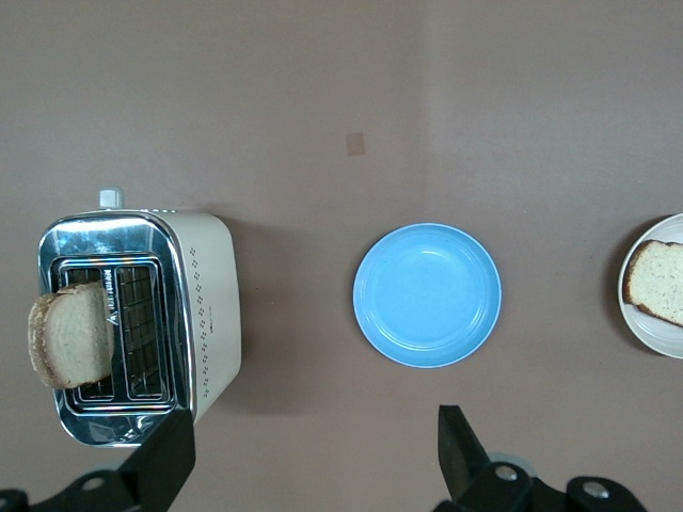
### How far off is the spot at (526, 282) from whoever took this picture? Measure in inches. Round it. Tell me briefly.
It's roughly 22 inches from the lens.

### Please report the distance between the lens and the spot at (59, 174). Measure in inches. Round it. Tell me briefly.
Roughly 23 inches.

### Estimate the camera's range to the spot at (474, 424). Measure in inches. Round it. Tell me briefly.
Estimated at 23 inches.

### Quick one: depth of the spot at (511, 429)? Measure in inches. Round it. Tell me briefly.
23 inches or so.

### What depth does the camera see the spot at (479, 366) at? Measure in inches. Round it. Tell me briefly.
The camera is 23 inches from the spot at (479, 366).

